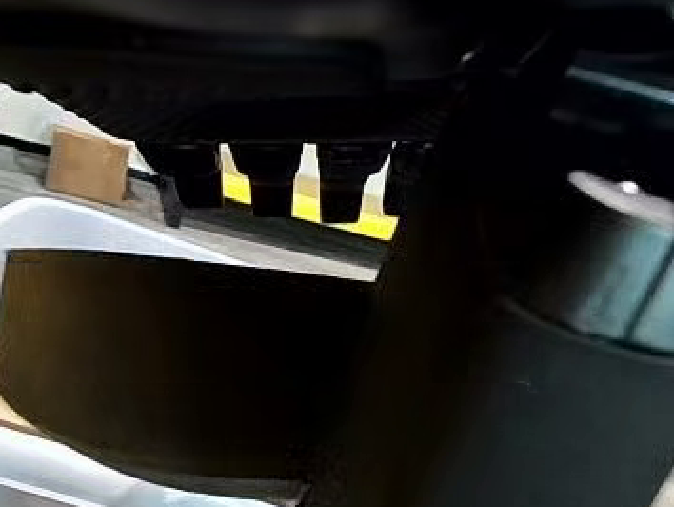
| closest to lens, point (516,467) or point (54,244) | point (516,467) |
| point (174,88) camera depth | 0.06 meters |
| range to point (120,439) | 0.09 meters |
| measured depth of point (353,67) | 0.06 meters |
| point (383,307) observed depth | 0.07 meters |
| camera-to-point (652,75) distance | 0.06 meters |
